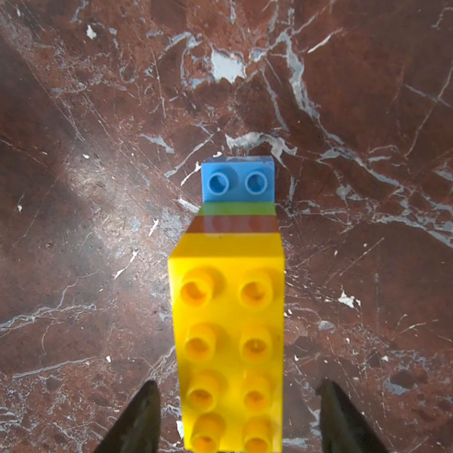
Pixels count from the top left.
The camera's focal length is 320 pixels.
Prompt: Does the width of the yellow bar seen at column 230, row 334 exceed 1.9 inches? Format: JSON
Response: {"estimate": false}

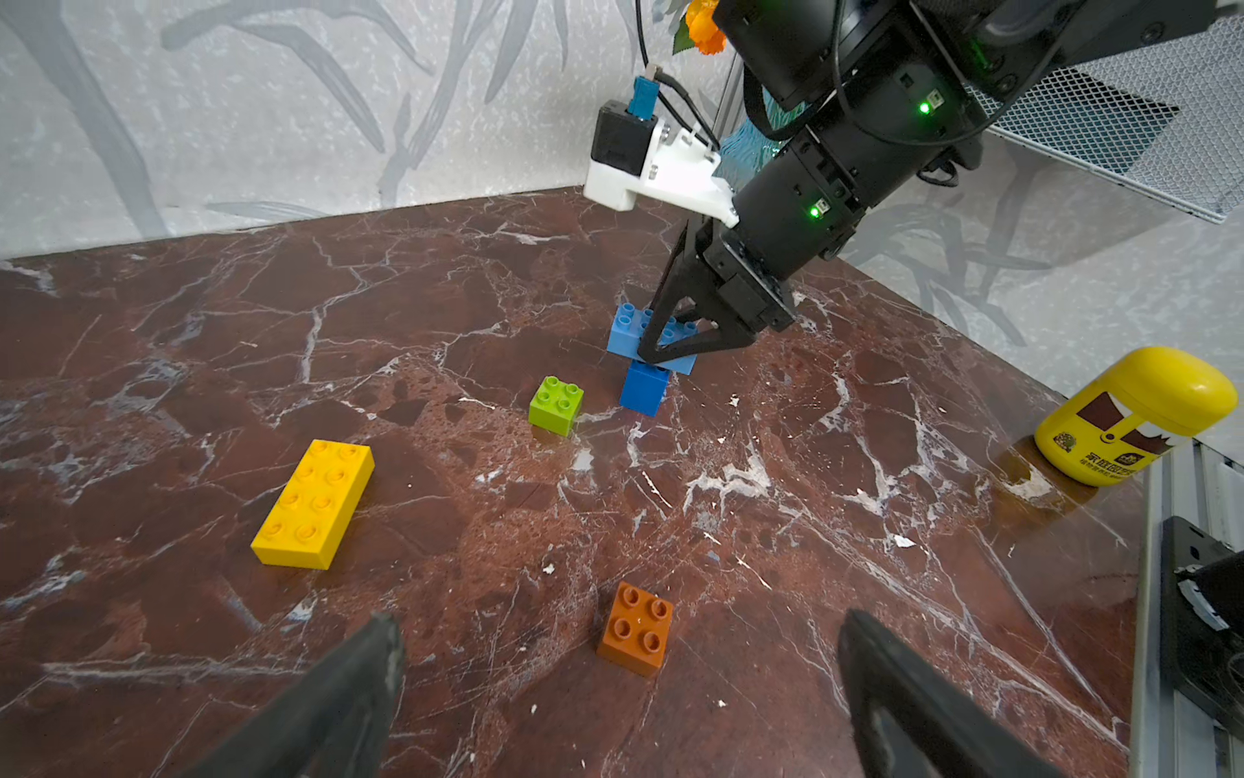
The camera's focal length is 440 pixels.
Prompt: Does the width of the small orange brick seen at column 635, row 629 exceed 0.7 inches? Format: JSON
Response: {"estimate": true}

